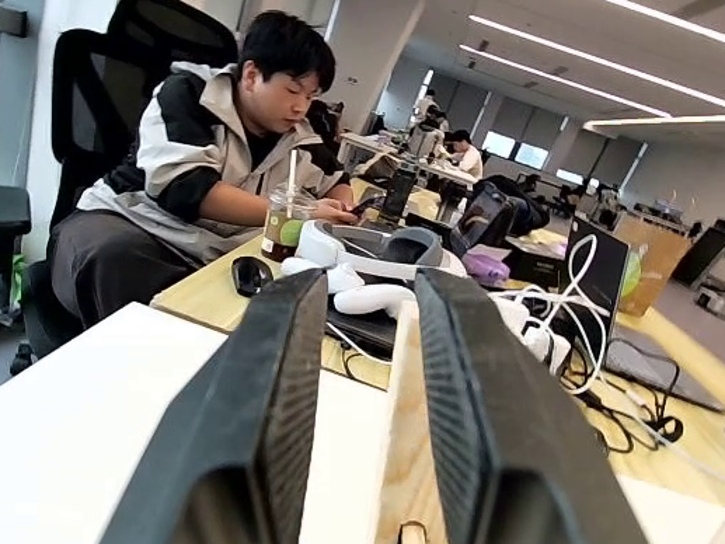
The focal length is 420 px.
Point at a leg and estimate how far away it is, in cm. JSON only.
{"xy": [108, 264], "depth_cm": 76.8}
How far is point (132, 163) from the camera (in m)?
0.990
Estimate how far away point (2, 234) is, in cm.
94.7
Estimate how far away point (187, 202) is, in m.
0.948
